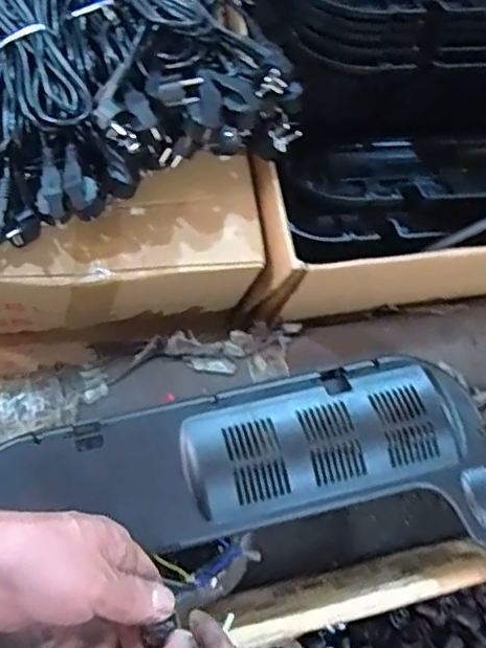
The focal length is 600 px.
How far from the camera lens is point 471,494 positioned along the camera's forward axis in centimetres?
61.3

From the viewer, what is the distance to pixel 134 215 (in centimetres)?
59.5

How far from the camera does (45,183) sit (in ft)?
1.688

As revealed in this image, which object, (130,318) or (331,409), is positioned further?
(130,318)

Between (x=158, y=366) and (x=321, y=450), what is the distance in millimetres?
174

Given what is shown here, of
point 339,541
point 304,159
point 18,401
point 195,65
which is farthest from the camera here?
point 339,541

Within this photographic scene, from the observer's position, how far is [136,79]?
531 mm

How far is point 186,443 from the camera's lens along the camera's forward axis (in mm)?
564

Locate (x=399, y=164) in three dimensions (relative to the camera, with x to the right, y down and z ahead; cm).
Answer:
(18.0, -18.9, 71.2)

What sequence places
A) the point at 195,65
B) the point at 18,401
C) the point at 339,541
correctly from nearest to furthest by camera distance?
the point at 195,65 < the point at 18,401 < the point at 339,541

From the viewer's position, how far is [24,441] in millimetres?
530

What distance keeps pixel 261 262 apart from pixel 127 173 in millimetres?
160

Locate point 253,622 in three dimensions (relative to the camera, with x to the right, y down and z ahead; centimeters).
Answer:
(0.2, 24.8, 59.7)

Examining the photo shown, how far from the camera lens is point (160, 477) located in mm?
557

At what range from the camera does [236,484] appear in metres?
0.561

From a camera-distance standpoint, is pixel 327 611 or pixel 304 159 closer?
pixel 327 611

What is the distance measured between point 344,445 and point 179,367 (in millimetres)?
169

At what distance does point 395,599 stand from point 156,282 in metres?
0.342

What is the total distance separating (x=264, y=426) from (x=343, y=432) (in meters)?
0.070

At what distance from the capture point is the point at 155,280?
0.586m

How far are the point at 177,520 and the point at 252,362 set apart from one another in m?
0.167

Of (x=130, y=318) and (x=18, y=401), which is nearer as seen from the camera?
(x=18, y=401)

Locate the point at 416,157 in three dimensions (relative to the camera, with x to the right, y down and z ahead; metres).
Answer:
(0.205, -0.204, 0.734)
